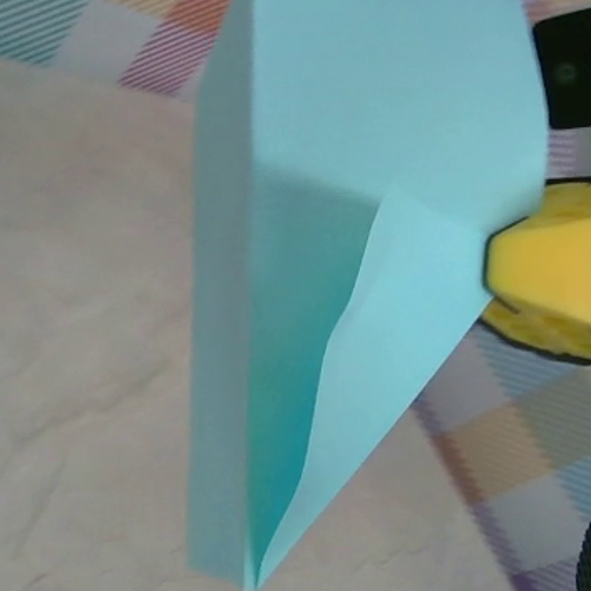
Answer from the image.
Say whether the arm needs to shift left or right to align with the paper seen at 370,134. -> right
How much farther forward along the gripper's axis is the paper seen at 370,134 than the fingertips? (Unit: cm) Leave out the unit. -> 11.7
